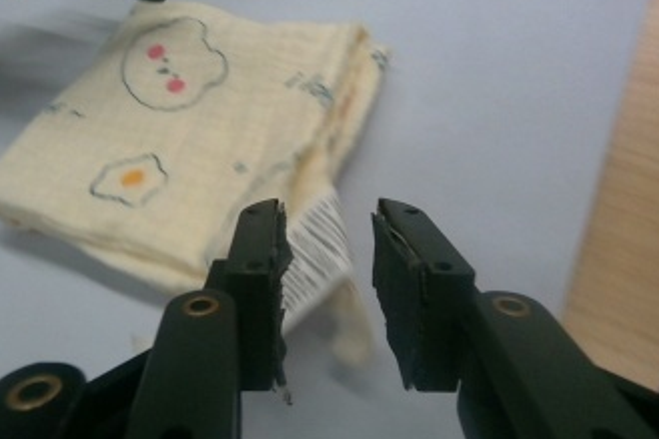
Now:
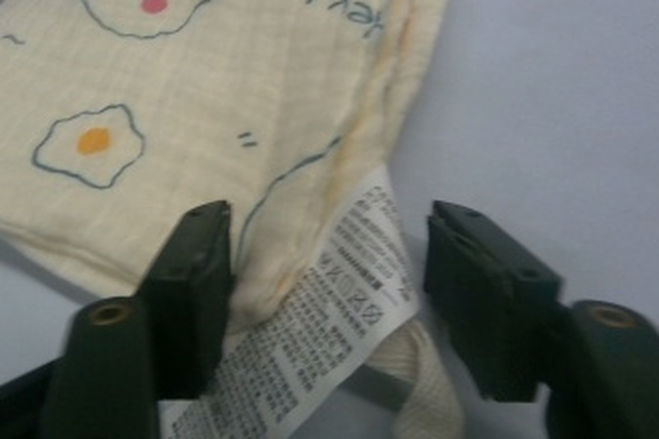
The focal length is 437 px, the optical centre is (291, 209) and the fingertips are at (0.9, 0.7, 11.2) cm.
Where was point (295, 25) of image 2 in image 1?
[277, 99]
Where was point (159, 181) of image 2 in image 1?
[177, 199]
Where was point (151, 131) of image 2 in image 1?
[172, 169]
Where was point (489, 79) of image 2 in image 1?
[407, 139]
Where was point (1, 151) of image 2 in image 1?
[70, 186]
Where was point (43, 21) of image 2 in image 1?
[97, 99]
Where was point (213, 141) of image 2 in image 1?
[214, 173]
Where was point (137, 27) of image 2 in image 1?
[163, 102]
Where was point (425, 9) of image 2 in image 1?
[361, 92]
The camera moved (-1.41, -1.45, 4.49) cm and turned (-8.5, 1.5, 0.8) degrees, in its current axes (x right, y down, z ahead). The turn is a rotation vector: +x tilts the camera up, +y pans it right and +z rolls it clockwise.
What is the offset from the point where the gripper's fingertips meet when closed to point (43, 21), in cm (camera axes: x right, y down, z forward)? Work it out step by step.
Same point in image 1: (97, 99)
Lens distortion: small
With the camera's turn undone = (97, 99) rotated by (8.5, -1.5, -0.8) degrees = (71, 28)
Disparity in x = 71 - 43 = 28 px
Pixels from centre = 71 - 291 = -220 px
Depth = (focal length * move right - pixels from centre * move ahead) / disparity = (437 * (-1.41) - (-220) * 4.49) / 28 = (-616.17 - (-987.8)) / 28 = 371.63 / 28 = 13.3 cm
Right of the camera ≈ -7.7 cm
Down from the camera ≈ -5.8 cm
From the fingertips = (right, down, depth) - fingertips = (-7.7, -5.8, 13.3) - (0.9, 0.7, 11.2) = (-8.6, -6.5, 2.1) cm
Is that point where the fingertips would close? no
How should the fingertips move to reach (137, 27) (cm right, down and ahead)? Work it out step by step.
Same point in image 1: (163, 102)
Lens distortion: small
With the camera's turn undone = (163, 102) rotated by (8.5, -1.5, -0.8) degrees = (142, 31)
Disparity in x = 142 - 137 = 5 px, too small to triangulate
Depth ≈ 13.6 cm
Right of the camera = (x - centre x) * depth / focal length = (137 - 291) * 13.6 / 437 = -4.8 cm
Down from the camera = (y - centre y) * depth / focal length = (27 - 209) * 13.6 / 437 = -5.7 cm
From the fingertips = (right, down, depth) - fingertips = (-4.8, -5.7, 13.6) - (0.9, 0.7, 11.2) = (-5.7, -6.4, 2.4) cm
Is that point where the fingertips would close? no
